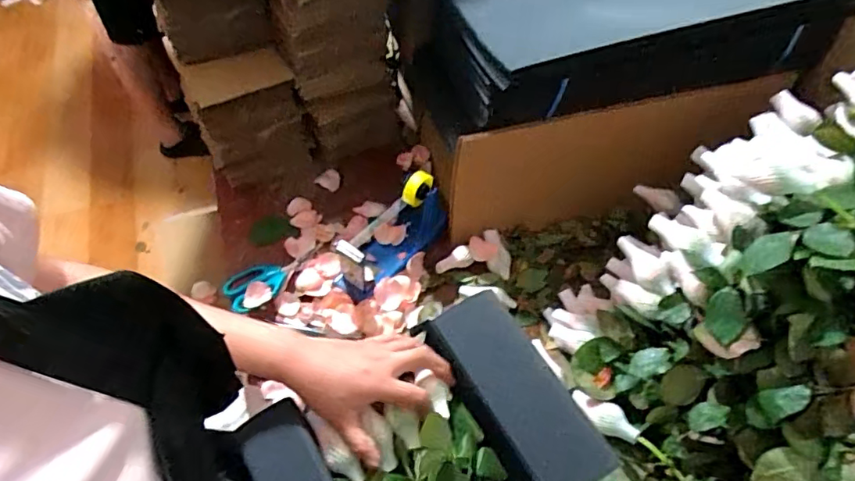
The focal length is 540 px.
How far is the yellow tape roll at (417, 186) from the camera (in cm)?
75.9
